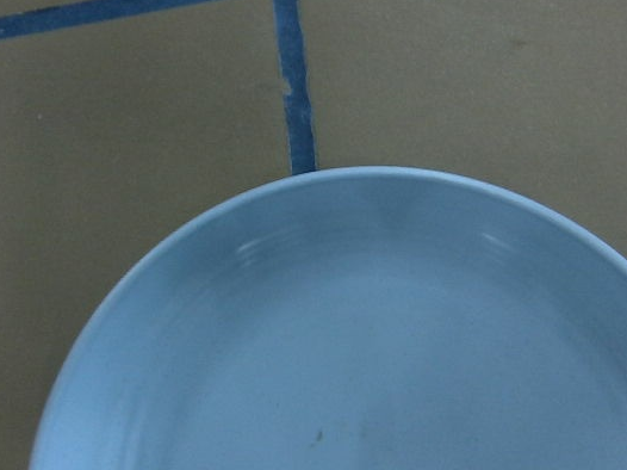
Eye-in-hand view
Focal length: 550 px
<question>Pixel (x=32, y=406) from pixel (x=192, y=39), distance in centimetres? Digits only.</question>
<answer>14.5</answer>
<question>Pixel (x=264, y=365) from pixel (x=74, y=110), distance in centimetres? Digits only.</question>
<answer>12.0</answer>
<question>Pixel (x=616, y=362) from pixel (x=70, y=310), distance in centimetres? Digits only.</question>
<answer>18.1</answer>
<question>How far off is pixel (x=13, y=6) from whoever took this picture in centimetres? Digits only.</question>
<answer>22.0</answer>
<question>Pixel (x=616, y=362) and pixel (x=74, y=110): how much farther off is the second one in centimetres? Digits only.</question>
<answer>4.5</answer>
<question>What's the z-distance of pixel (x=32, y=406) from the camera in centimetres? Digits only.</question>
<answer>19.3</answer>
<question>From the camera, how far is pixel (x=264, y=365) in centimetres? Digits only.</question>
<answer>18.1</answer>
